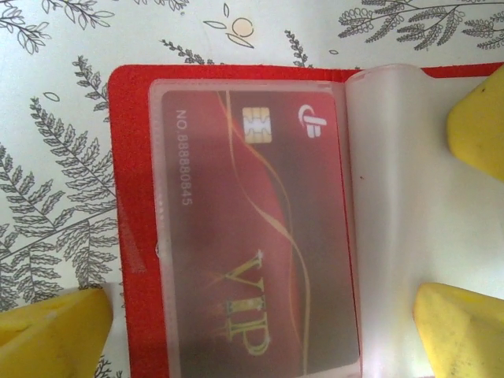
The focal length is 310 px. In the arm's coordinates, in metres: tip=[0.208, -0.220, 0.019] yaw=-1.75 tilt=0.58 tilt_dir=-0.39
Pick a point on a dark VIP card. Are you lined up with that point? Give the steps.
Dark VIP card: pixel (264, 294)
Going straight down, the gripper lands at: (260, 301)
Offset right in the picture ≈ 0.000 m
Offset up in the picture ≈ 0.003 m
Picture right, in the arm's axes = (cos(yaw), sin(yaw)) = (cos(-1.75), sin(-1.75)) = (-0.178, -0.984)
Picture up, in the arm's axes = (-sin(yaw), cos(yaw)) = (0.984, -0.178)
Move = offset right * picture right + offset up * picture up = 0.000 * (-0.178, -0.984) + 0.003 * (0.984, -0.178) = (0.003, -0.001) m
New position = tip + move = (0.208, -0.220) + (0.003, -0.001) = (0.211, -0.221) m
Distance to move = sqrt(0.003^2 + (-0.001)^2) = 0.003 m
Lined up (within 0.02 m)? 0.003 < 0.02, so yes
